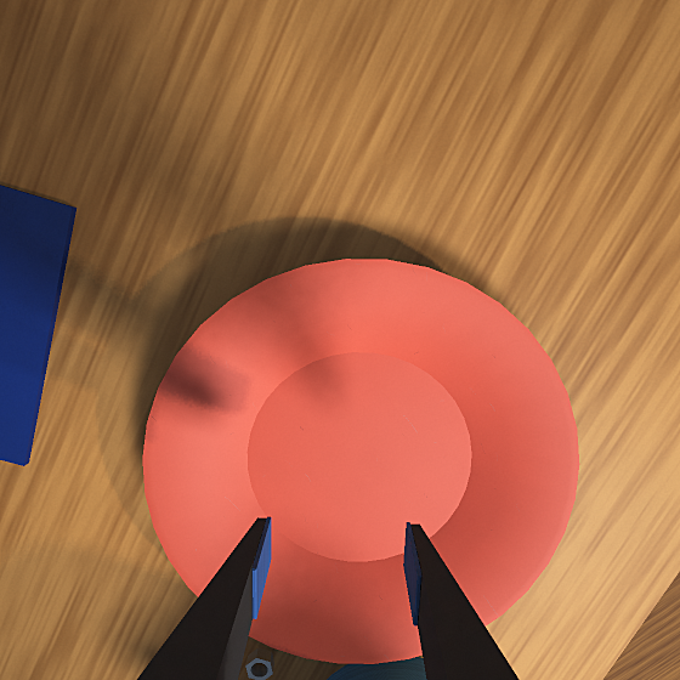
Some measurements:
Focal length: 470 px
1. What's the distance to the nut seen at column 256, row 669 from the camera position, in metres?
0.185 metres.
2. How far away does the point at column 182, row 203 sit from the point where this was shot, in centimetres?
15.3 centimetres.
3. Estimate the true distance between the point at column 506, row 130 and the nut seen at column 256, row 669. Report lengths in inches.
8.6 inches.
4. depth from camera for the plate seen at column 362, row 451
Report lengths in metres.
0.166 metres.
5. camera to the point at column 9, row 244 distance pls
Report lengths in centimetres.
15.3 centimetres.
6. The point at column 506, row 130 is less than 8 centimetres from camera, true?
No.
